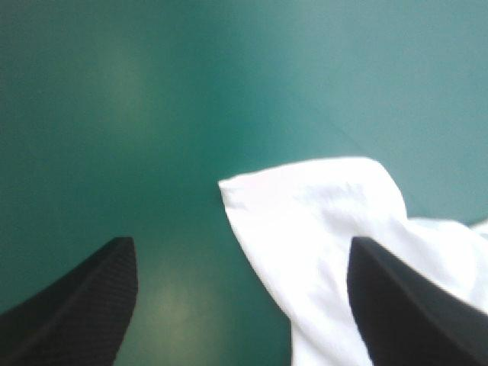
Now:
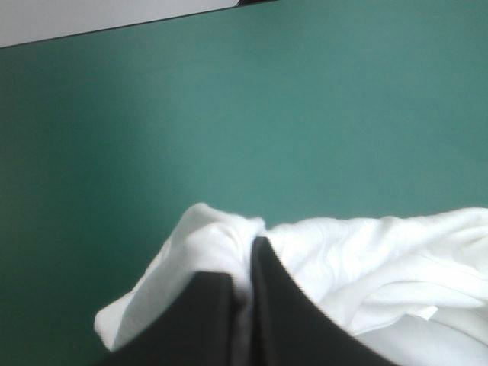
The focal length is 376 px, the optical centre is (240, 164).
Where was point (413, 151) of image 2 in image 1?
out of view
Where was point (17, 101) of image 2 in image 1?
out of view
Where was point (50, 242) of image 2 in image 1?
[216, 72]
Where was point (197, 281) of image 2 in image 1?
on the gripper
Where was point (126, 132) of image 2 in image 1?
out of view
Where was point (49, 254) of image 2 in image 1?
[216, 83]
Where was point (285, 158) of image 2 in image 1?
out of view
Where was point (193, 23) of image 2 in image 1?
out of view
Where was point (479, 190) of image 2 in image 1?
out of view
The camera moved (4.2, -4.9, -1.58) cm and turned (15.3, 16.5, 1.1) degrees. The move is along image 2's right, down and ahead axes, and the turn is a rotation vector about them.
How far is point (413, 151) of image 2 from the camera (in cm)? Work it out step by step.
Same point in image 1: out of view, so can't triangulate
Estimated depth ≈ 32.5 cm
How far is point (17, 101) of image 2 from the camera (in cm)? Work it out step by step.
Same point in image 1: out of view, so can't triangulate
Estimated depth ≈ 31.4 cm
